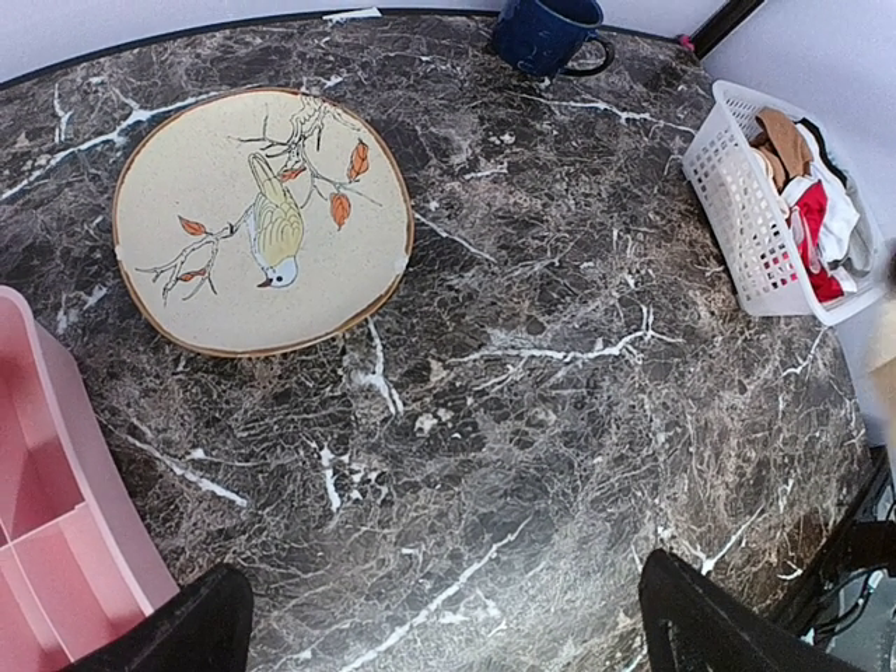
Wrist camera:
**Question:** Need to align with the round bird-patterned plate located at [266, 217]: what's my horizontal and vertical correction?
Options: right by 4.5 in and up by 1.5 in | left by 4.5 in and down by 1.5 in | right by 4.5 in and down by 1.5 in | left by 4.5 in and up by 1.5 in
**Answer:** left by 4.5 in and up by 1.5 in

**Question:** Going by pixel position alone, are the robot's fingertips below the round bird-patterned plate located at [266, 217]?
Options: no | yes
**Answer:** yes

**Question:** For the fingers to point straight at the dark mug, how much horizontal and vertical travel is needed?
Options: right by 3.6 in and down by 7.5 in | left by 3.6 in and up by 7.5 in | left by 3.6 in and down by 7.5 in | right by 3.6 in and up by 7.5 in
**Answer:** right by 3.6 in and up by 7.5 in

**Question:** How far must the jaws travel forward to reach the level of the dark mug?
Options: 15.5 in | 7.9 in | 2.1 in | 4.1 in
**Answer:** 15.5 in

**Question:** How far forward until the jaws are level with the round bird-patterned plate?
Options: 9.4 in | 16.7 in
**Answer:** 9.4 in

